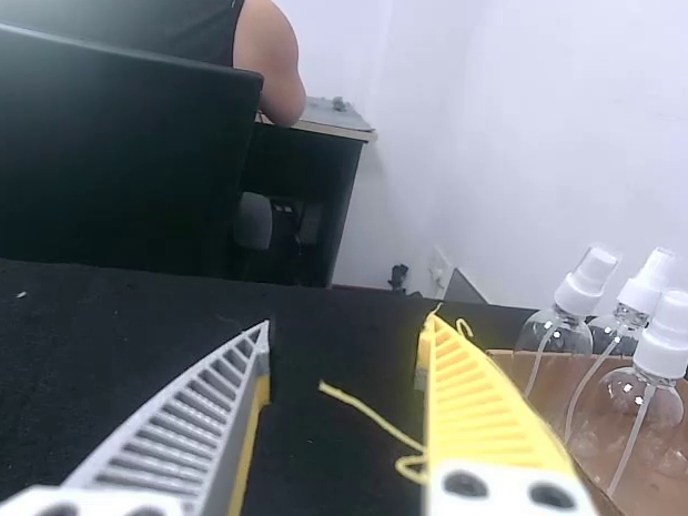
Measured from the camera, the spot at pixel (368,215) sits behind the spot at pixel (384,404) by 1.352 m.
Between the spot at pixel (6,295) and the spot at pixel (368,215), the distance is 1.383 m.
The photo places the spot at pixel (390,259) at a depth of 1.765 m.
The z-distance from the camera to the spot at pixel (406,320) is 0.487 m.
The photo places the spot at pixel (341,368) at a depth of 0.394 m.
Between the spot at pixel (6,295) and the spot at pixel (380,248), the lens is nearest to the spot at pixel (6,295).
